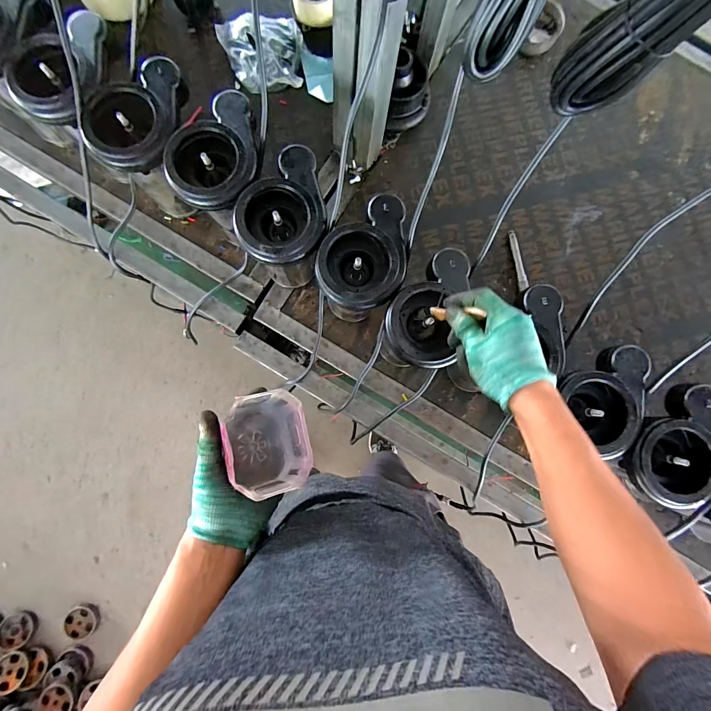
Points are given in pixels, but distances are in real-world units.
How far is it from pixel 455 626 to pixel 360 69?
2.081ft

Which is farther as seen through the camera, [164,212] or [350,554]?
[164,212]

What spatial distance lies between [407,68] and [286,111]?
9.51 inches

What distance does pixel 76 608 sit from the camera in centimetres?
122.1

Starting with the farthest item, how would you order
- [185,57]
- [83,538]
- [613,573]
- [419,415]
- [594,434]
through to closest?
[83,538] → [185,57] → [419,415] → [594,434] → [613,573]

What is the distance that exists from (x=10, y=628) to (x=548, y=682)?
1.808 m

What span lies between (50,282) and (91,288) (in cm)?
16.5

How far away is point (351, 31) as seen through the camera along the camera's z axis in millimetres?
447

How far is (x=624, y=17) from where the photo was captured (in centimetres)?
25.9

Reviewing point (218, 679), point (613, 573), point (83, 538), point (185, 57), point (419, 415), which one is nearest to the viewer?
point (218, 679)

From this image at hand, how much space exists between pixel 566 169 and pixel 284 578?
0.832 metres

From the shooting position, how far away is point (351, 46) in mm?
466

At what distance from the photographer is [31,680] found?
1.138 metres

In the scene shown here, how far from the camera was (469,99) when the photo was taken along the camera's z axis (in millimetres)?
673

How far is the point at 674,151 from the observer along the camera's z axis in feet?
2.282

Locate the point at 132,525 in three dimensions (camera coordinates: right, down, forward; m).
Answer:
(-0.860, 0.656, 1.310)

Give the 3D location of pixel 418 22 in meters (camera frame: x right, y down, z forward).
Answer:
(0.114, -0.601, 0.615)

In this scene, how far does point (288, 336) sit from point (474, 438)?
15.41 inches

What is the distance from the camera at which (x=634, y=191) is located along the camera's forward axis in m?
0.679

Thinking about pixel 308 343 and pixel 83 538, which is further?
pixel 83 538

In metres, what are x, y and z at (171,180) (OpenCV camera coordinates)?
(-0.253, -0.241, 0.470)

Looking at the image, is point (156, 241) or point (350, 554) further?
point (156, 241)

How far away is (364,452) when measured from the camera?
4.697 feet
